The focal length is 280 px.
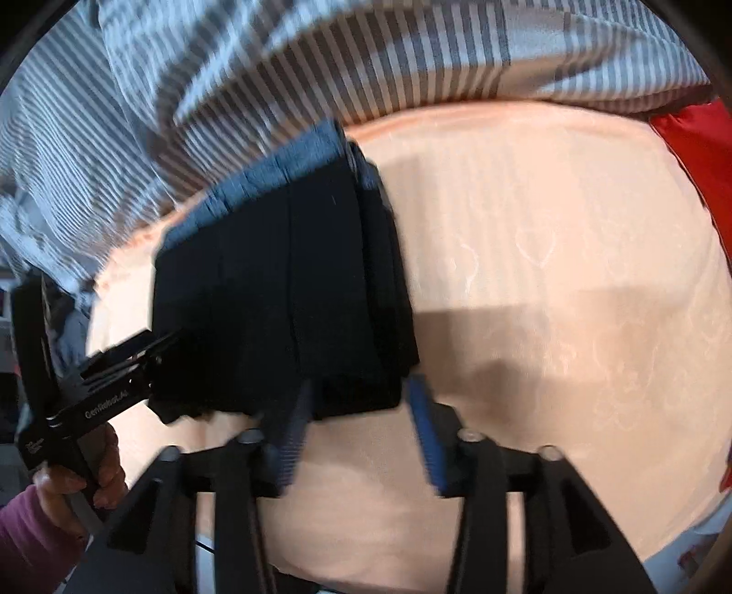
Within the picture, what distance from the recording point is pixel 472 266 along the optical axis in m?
0.187

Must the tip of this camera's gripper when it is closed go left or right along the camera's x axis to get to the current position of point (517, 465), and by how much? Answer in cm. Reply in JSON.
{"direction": "right", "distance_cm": 4.3}

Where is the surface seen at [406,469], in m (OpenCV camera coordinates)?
(0.033, 0.113, 0.175)

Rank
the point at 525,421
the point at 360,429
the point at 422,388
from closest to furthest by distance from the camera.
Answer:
1. the point at 422,388
2. the point at 525,421
3. the point at 360,429

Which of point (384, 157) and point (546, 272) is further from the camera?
point (384, 157)

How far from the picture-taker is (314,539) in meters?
0.187

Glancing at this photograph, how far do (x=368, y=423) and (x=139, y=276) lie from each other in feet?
1.367

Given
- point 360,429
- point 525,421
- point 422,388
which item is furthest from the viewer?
point 360,429

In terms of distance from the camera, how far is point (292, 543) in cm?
19.3

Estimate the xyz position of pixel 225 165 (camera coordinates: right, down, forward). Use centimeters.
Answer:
(-15.5, -16.8, 27.1)

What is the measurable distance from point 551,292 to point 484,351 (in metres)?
0.063

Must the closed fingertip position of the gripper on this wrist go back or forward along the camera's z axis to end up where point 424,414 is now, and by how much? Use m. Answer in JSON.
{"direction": "back", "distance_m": 0.043}

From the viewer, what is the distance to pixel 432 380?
0.183 metres

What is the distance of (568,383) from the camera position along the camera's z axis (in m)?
0.145

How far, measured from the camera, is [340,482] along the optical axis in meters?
0.190

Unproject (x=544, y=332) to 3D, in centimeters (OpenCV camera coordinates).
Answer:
(12.3, 1.5, 15.8)

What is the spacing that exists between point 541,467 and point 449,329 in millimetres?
133

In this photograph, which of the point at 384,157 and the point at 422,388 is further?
the point at 384,157

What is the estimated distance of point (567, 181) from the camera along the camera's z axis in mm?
165

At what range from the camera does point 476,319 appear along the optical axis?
7.05 inches

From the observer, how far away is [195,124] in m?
0.204

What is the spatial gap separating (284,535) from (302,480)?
0.074 m

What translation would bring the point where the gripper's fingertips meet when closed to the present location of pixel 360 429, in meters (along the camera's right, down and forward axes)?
(0.000, 0.051, 0.064)

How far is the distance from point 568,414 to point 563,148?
8.45 inches

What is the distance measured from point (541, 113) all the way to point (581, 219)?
0.117 meters

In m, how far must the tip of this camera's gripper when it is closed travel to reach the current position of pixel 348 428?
0.085
